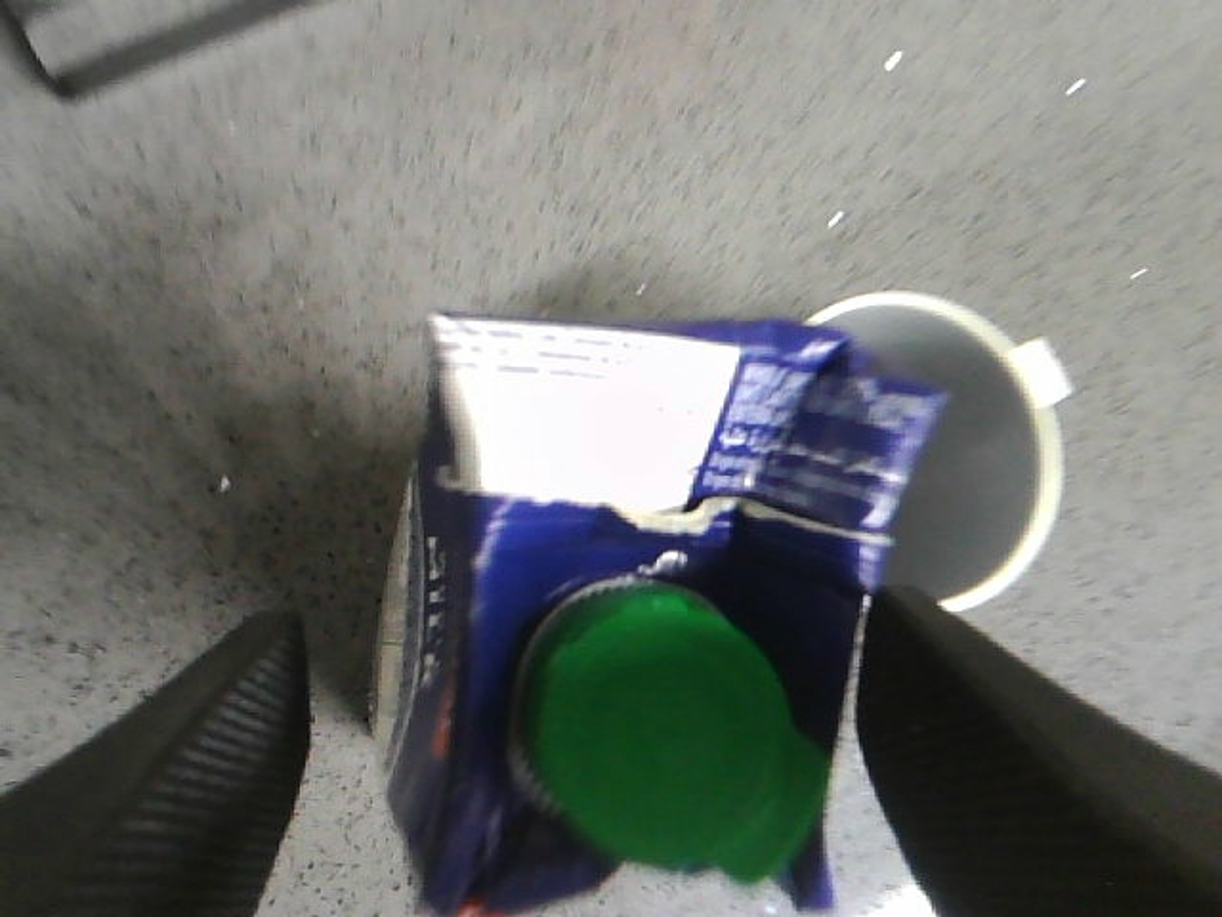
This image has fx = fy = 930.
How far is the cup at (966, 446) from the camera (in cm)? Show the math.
Actual size ≈ 8.2 cm
Opposite edges: (922, 295), (1007, 586)
Size in pixels = √((1007 − 922)² + (586 − 295)²) = 303 px
Depth = focal length × actual size ÷ size in pixels = 930 × 8.2 ÷ 303 = 25.2 cm
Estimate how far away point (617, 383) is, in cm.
12.5
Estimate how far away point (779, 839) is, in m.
0.12
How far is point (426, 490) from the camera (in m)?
0.13
